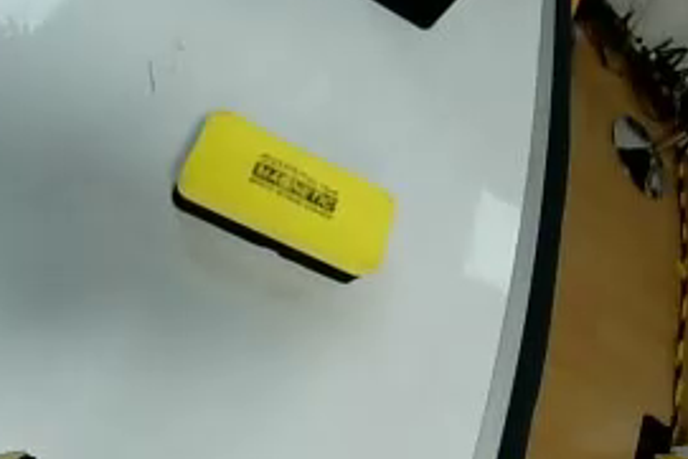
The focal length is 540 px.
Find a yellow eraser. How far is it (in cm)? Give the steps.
Position in the image: (244, 183)
Edges: (192, 153), (385, 249)
Span in pixels = √((385 - 192)² + (249 - 153)²) = 216 px
Physical span ≈ 10.8 cm
Depth = focal length · physical span / span in pixels = 540 · 10.8 / 216 = 27.0 cm
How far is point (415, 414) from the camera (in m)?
0.279
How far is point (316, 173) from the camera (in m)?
0.273
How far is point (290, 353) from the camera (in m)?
0.262
